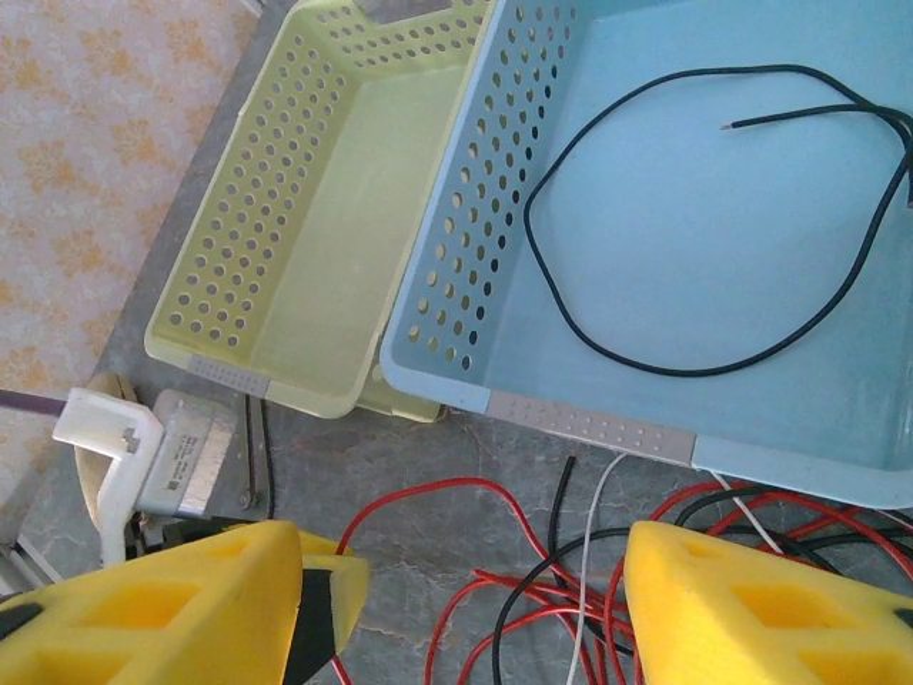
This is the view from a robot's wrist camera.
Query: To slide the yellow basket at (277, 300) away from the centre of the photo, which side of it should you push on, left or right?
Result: right
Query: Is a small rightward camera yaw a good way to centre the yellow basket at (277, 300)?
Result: no
